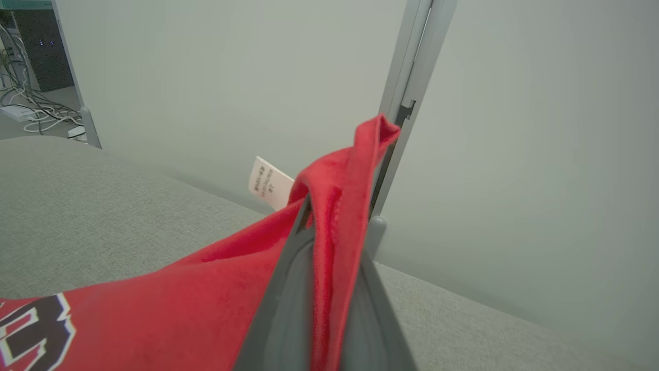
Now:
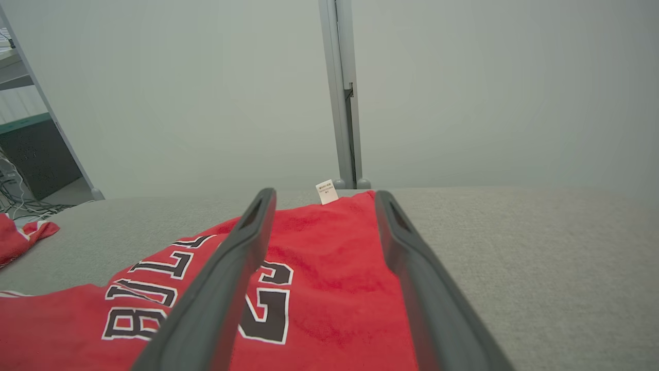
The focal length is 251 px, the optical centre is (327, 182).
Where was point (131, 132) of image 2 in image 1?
[133, 61]
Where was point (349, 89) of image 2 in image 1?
[407, 108]
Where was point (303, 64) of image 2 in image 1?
[360, 55]
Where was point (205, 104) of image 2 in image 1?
[222, 60]
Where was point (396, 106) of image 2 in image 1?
[459, 153]
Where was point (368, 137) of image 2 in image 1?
[407, 175]
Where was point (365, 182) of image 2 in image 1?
[381, 222]
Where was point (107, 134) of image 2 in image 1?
[107, 53]
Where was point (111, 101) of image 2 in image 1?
[119, 17]
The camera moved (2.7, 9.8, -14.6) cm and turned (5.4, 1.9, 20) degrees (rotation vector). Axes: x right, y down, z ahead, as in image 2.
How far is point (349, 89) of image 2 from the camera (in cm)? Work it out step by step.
Same point in image 1: (407, 108)
Lens distortion: small
Without the rotation = (407, 108) rotated by (-5.4, -1.9, -20) degrees = (371, 113)
Shift in y = 113 - 89 = 24 px
Pixels from centre = 113 - 182 = -69 px
Depth = (focal length * move down - pixels from centre * move ahead) / shift = (251 * 9.8 - (-69) * (-14.6)) / 24 = (2459.8 - 1007.4) / 24 = 1452.4 / 24 = 60.5 cm
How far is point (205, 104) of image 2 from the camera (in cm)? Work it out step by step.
Same point in image 1: (222, 60)
Lens distortion: small
Without the rotation = (222, 60) rotated by (-5.4, -1.9, -20) degrees = (185, 129)
Shift in y = 129 - 104 = 25 px
Pixels from centre = 129 - 182 = -53 px
Depth = (focal length * move down - pixels from centre * move ahead) / shift = (251 * 9.8 - (-53) * (-14.6)) / 25 = (2459.8 - 773.8) / 25 = 1686 / 25 = 67.4 cm
